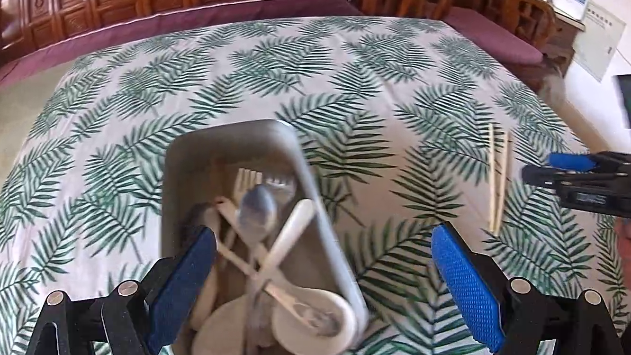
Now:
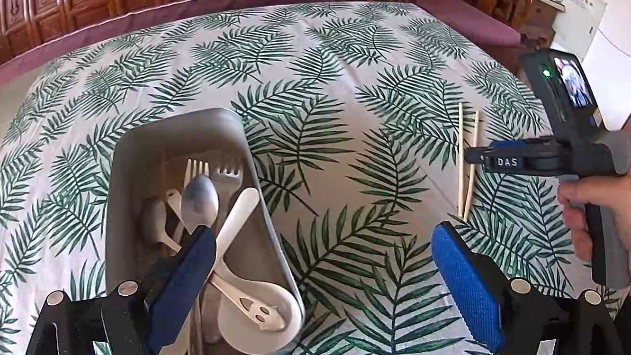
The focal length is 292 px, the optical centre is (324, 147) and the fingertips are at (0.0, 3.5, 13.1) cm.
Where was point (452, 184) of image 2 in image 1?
[485, 201]
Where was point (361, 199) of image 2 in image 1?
[404, 213]
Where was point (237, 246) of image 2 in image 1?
[292, 254]
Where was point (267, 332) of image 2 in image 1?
[320, 337]
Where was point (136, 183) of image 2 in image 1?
[183, 189]
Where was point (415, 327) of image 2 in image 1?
[451, 332]
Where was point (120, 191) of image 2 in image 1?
[168, 196]
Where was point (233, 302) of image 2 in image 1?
[287, 308]
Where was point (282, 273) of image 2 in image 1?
[338, 282]
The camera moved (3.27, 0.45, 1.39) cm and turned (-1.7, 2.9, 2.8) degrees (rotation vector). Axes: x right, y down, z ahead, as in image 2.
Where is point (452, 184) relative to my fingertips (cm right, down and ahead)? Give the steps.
In image 1: (485, 201)
Lens distortion: too large to triangulate
Estimated depth ~ 28.3 cm
Right of the camera ~ 13.4 cm
Down from the camera ~ 3.9 cm
From the fingertips = (right, down, depth) - fingertips = (13.4, 3.9, 28.3) - (0.0, 3.5, 13.1) = (13.4, 0.4, 15.2) cm
Would closing now pinch that exact spot? no
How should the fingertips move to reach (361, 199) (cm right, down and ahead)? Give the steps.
In image 1: (404, 213)
Lens distortion: too large to triangulate
Estimated depth ~ 26.4 cm
Right of the camera = (x - centre x) * depth / focal length = (361 - 324) * 26.4 / 292 = 3.3 cm
Down from the camera = (y - centre y) * depth / focal length = (199 - 147) * 26.4 / 292 = 4.7 cm
From the fingertips = (right, down, depth) - fingertips = (3.3, 4.7, 26.4) - (0.0, 3.5, 13.1) = (3.3, 1.2, 13.3) cm
Would closing now pinch that exact spot? no
